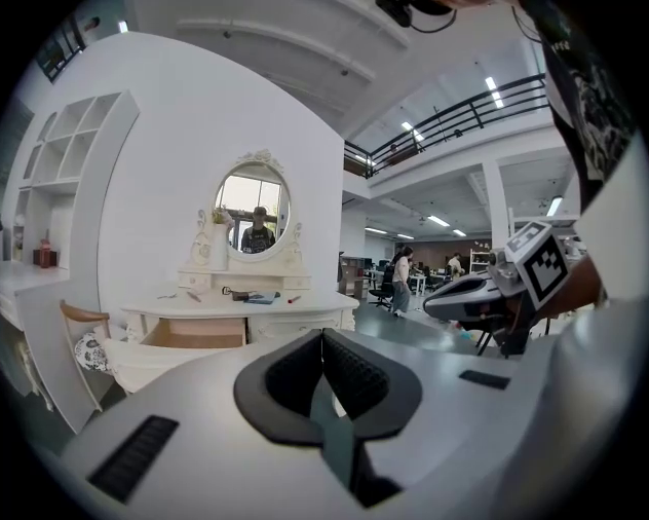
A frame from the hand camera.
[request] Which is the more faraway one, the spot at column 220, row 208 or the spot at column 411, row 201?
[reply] Between the spot at column 220, row 208 and the spot at column 411, row 201, the more distant from the lens is the spot at column 411, row 201.
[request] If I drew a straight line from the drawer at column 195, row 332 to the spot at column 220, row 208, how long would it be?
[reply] The 3D distance between the drawer at column 195, row 332 and the spot at column 220, row 208 comes to 57.8 centimetres.
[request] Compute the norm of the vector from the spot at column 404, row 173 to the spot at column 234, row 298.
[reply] The actual distance between the spot at column 404, row 173 and the spot at column 234, row 298 is close to 339.7 centimetres.
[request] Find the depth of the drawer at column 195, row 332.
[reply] The photo places the drawer at column 195, row 332 at a depth of 46.4 centimetres.
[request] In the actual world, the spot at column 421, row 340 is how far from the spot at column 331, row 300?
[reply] The straight-line distance between the spot at column 421, row 340 and the spot at column 331, row 300 is 186.4 centimetres.
